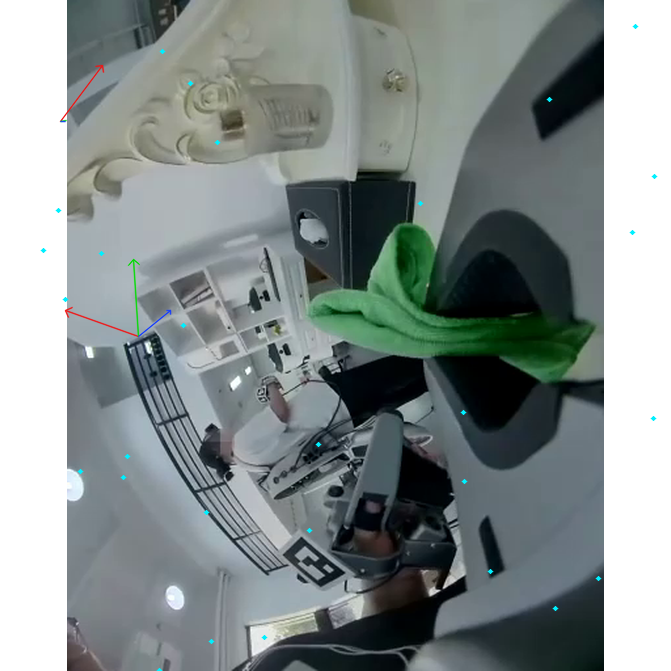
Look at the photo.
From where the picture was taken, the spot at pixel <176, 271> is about 124.1 cm away.
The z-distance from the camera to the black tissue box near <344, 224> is 18.3 cm.
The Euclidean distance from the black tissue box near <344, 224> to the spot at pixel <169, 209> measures 139.7 cm.
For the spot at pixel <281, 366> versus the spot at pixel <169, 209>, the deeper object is the spot at pixel <281, 366>.
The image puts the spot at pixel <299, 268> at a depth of 128.0 cm.
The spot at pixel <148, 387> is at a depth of 255.4 cm.
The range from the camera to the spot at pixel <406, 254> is 10.3 cm.
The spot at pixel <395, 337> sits 9.2 cm from the camera.
